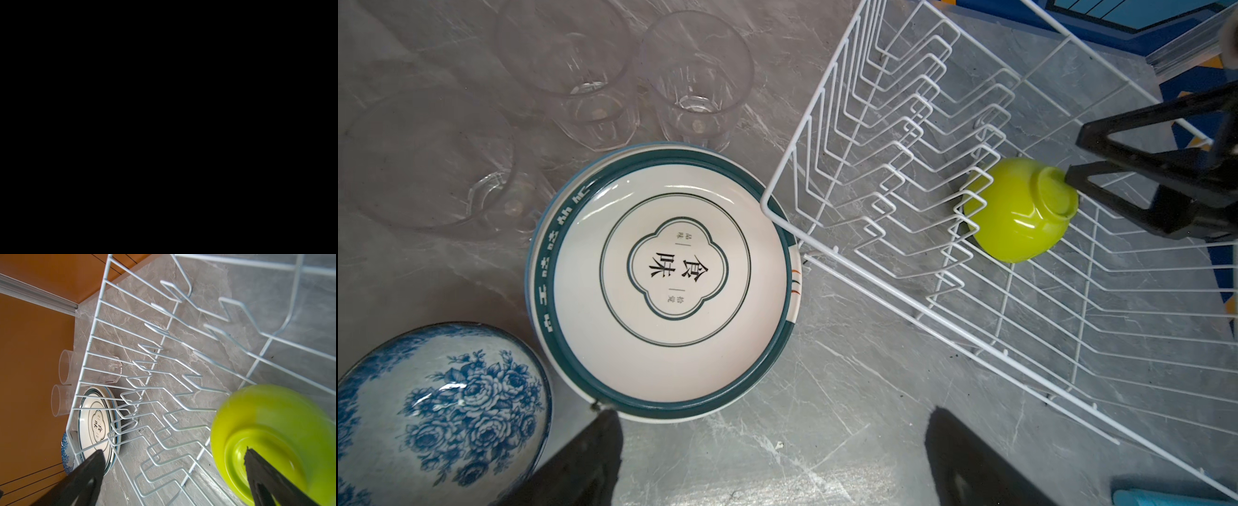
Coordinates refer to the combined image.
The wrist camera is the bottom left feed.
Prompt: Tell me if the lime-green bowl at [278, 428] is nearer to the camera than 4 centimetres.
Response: no

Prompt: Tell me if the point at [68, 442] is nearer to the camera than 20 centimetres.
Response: no

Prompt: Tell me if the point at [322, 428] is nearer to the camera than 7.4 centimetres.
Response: no

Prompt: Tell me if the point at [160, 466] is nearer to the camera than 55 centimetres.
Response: yes

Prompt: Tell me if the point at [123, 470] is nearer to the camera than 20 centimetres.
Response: no

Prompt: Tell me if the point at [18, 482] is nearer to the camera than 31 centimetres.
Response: no

